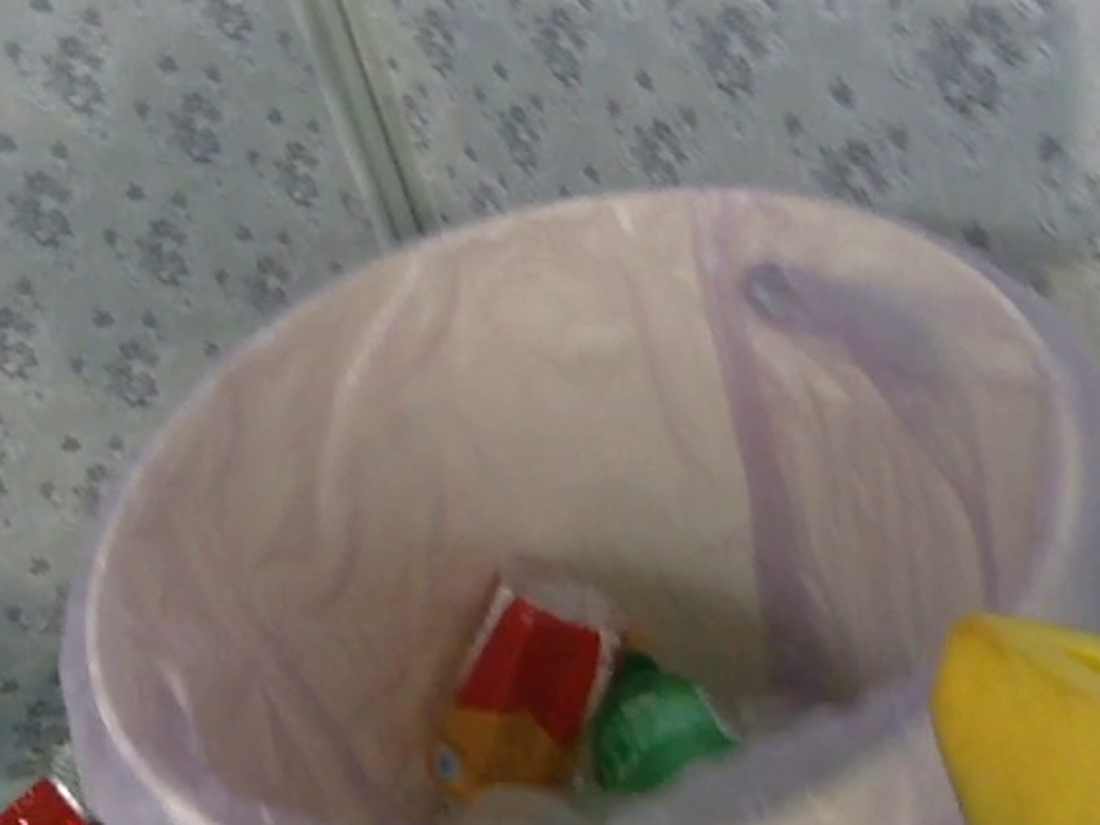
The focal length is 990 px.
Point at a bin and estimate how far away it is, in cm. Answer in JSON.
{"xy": [770, 412], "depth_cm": 36.2}
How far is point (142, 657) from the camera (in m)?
0.265
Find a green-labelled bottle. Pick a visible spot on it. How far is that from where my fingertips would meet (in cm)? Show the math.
Where the fingertips would meet: at (456, 671), depth ≈ 9.3 cm
Green-labelled bottle: at (657, 725), depth ≈ 39.6 cm
Forward = object depth - fingertip depth = 39.6 - 9.3 = 30.3 cm
Right of the fingertips ≈ 8.5 cm
Down from the fingertips ≈ 13.7 cm
Distance = √(forward² + right² + down²) = √(30.3² + 8.5² + 13.7²) = 34.3 cm
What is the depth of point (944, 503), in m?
0.300
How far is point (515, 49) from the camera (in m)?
0.600
